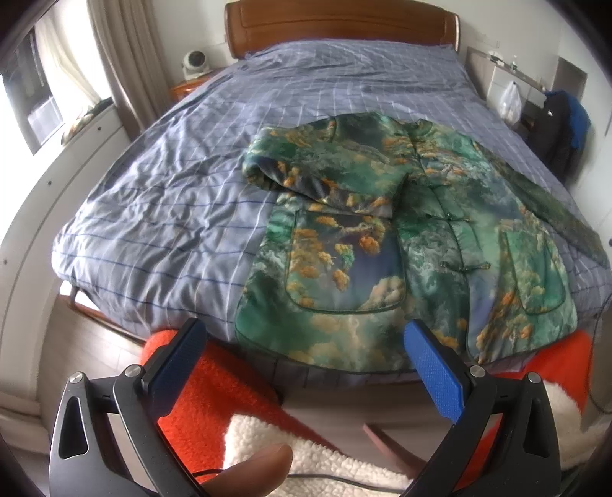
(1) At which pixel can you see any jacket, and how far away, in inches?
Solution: [401, 229], 11.9 in
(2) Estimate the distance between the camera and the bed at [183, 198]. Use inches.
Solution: Maybe 16.9 in.
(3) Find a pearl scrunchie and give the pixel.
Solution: There isn't a pearl scrunchie in this view.
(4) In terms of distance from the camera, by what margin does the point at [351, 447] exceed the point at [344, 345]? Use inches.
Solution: 12.1 in farther.
